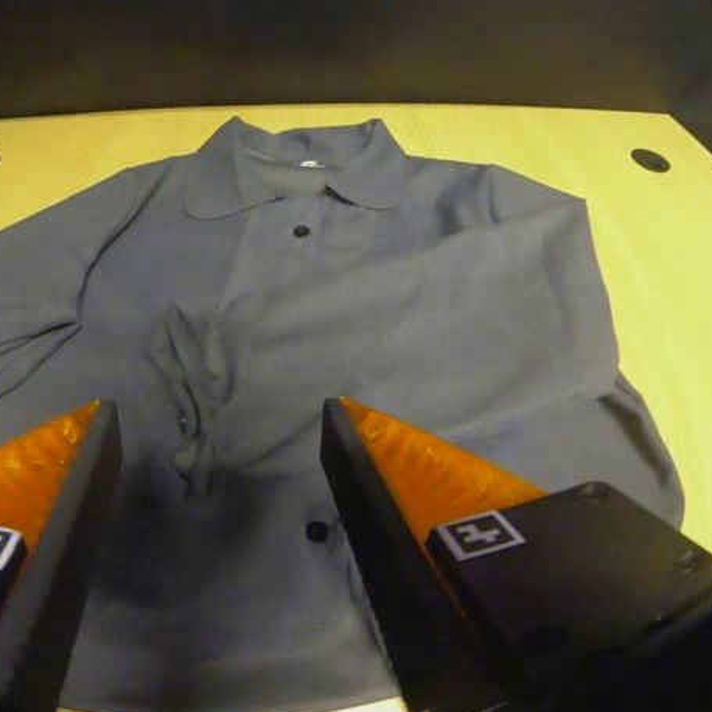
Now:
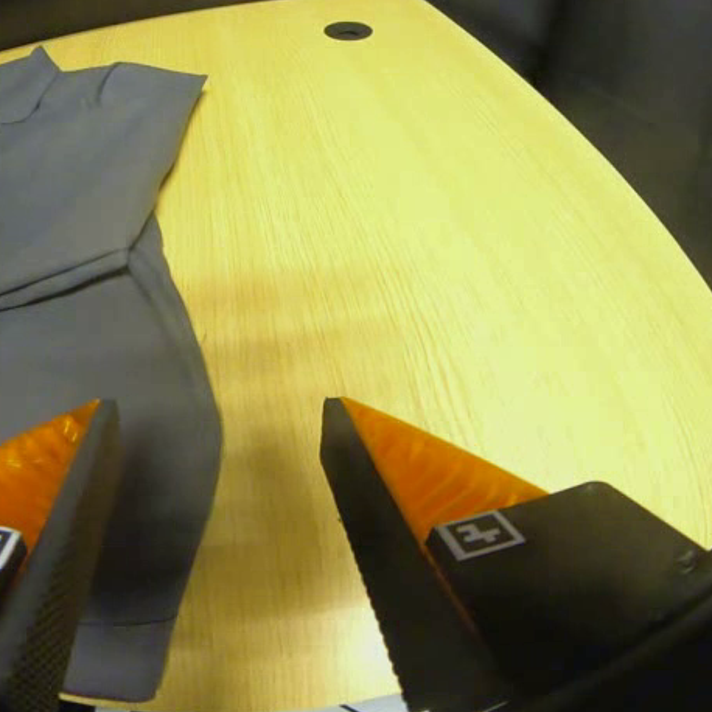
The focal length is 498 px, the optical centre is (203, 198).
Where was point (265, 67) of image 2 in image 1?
[617, 194]
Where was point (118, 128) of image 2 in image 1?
[535, 249]
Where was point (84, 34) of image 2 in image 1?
[395, 108]
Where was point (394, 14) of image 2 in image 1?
[677, 148]
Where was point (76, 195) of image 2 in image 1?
[535, 322]
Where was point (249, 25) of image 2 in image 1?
[576, 137]
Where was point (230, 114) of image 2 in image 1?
[615, 245]
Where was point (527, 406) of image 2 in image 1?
out of view
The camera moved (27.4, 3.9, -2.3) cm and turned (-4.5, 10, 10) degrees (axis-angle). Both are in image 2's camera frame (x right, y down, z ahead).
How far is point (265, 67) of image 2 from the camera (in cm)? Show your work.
In image 1: (617, 194)
Lens distortion: too large to triangulate
Depth ≈ 45.7 cm
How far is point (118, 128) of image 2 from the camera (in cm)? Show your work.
In image 1: (535, 249)
Lens distortion: too large to triangulate
Depth ≈ 40.2 cm
